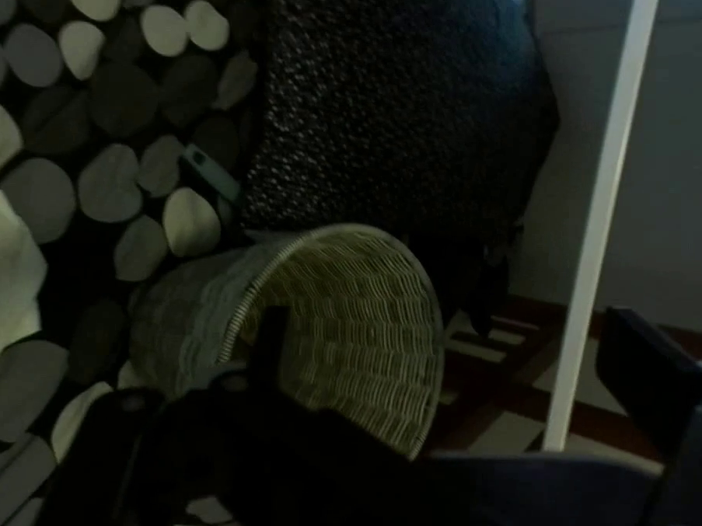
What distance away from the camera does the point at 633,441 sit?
107.0 cm

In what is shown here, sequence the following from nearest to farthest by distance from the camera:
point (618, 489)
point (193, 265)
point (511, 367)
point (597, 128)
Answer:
point (618, 489)
point (193, 265)
point (511, 367)
point (597, 128)

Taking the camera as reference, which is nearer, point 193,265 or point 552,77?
point 193,265

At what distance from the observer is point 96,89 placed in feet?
1.881

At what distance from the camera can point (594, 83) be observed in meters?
1.314

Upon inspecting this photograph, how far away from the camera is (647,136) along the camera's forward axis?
1.269 metres

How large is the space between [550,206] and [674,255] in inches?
11.65

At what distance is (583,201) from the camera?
138.9cm

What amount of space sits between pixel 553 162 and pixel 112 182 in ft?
3.680

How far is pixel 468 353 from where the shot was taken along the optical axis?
4.337ft

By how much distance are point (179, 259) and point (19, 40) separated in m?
0.274

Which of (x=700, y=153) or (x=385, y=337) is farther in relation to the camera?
(x=700, y=153)

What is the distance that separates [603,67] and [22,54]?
1190 mm

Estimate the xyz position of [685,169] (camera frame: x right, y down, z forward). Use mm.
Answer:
(712, -199, 1237)

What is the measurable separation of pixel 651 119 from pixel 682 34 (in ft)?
0.566

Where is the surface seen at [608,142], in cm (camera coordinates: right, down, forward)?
(12.6, -5.9, 28.4)

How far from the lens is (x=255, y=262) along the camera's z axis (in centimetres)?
48.7

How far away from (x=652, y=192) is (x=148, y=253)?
1.117 metres

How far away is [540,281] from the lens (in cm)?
151.4

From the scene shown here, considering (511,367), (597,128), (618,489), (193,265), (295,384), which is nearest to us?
(618,489)

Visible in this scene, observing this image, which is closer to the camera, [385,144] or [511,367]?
[385,144]

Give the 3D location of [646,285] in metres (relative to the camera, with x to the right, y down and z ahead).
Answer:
(0.686, 0.053, 1.344)

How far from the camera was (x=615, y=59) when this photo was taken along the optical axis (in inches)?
50.16
